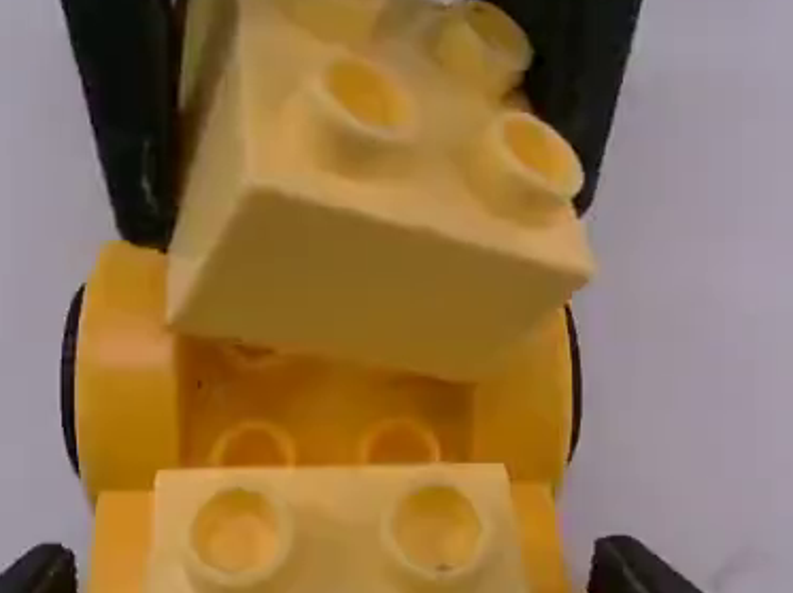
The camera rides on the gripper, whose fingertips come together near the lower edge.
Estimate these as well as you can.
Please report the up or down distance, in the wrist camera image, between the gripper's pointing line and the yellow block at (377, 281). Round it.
4 cm up
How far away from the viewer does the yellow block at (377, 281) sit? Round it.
7 cm
